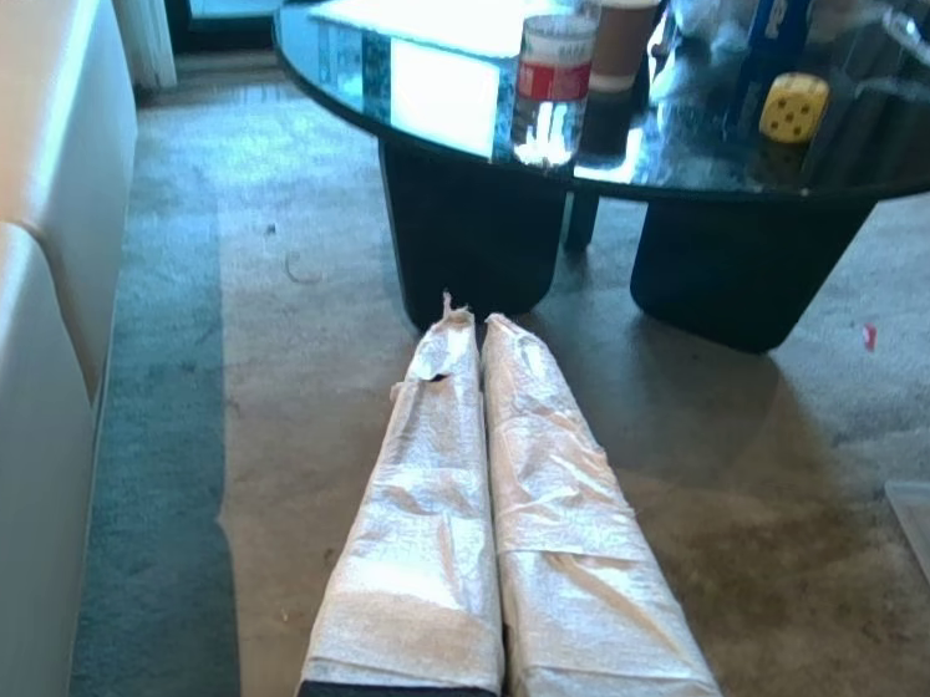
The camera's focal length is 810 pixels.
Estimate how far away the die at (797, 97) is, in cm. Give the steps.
Actual size ≈ 6.7 cm
Opposite edges: (783, 142), (806, 73)
Size in the image = √((806 − 783)² + (142 − 73)²) = 73 px
Depth = focal length × actual size ÷ size in the image = 810 × 6.7 ÷ 73 = 74.3 cm
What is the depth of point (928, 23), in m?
1.072
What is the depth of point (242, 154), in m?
1.714
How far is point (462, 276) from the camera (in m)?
1.187
